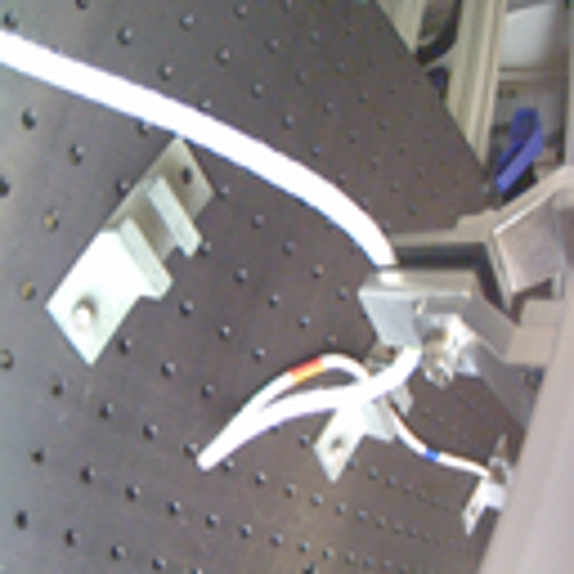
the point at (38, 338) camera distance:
185 mm
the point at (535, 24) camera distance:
930 mm
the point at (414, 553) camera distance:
374 mm
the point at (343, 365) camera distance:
291 mm
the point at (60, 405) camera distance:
192 mm
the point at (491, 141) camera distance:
485 mm
